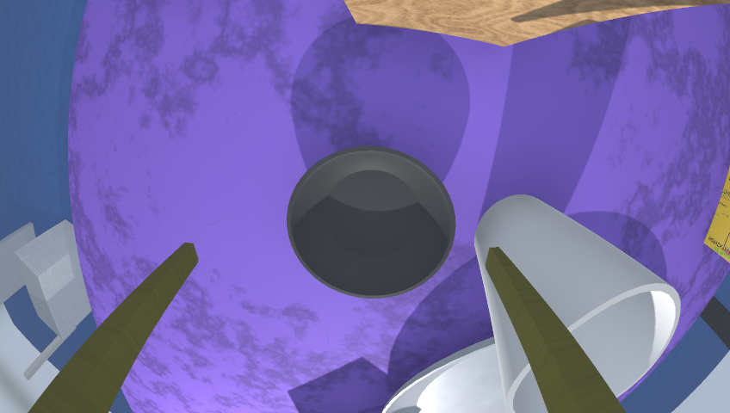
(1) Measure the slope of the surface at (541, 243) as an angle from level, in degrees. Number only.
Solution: 84
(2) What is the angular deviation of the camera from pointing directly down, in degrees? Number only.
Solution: 23
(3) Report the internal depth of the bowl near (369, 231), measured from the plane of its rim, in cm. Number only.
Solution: 2.0
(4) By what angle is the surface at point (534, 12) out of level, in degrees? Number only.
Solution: 90
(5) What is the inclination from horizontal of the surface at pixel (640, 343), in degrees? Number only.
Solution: 84
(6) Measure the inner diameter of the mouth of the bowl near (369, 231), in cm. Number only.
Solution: 8.5
